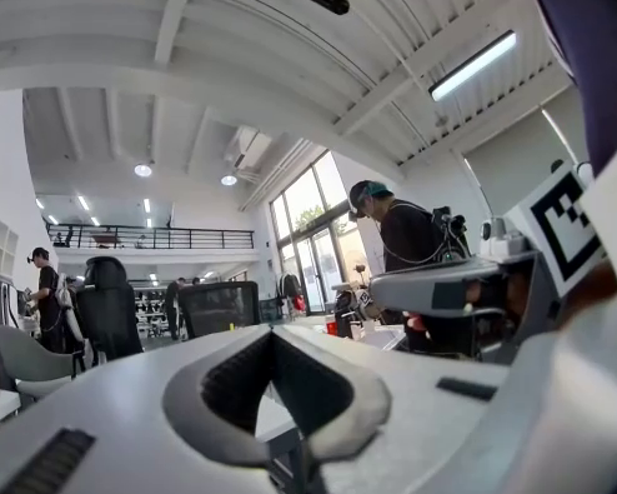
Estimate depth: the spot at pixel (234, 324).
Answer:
103 centimetres
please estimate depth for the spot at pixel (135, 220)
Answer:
417 centimetres
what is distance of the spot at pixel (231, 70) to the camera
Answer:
105 centimetres
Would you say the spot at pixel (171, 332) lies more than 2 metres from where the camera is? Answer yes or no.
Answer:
yes
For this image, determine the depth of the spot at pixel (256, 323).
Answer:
109 centimetres
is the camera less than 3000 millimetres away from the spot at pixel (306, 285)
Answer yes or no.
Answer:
no
